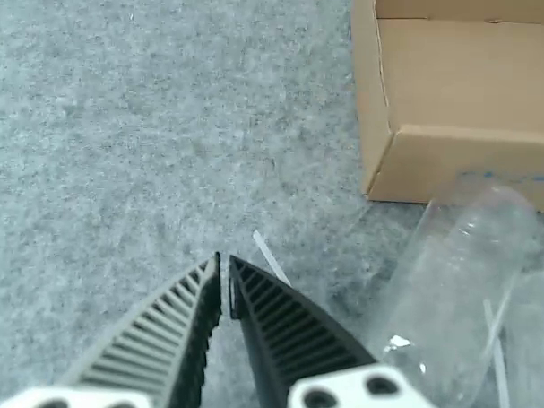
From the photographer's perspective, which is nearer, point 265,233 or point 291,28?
point 265,233

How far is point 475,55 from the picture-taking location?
26.2 cm

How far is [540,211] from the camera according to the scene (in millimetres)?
194

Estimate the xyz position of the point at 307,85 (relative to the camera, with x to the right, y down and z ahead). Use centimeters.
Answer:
(2.1, -6.9, 23.5)

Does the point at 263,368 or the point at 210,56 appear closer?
the point at 263,368

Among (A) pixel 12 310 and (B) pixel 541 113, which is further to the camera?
(B) pixel 541 113

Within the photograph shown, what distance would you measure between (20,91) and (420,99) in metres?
0.237

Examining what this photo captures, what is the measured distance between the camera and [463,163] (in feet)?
0.553

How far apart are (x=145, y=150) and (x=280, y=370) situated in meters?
0.157

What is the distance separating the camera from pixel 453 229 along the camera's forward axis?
7.08 inches

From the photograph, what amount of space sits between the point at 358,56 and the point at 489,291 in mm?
144

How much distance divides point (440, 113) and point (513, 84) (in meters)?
0.054

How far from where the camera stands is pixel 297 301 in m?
0.107

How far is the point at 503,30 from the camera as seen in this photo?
0.273 metres

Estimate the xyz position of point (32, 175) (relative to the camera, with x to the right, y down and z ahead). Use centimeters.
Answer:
(-12.3, -1.5, 20.7)

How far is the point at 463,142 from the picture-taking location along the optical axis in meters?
0.155

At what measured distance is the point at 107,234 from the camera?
19.0 centimetres

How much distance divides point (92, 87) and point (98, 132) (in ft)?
0.114

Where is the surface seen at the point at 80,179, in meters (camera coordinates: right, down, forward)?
(-0.097, -0.012, 0.205)

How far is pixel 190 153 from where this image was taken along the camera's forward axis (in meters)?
0.210

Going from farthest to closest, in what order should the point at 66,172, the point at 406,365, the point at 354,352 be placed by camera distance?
the point at 66,172
the point at 406,365
the point at 354,352

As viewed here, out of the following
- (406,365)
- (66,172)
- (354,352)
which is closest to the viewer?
(354,352)
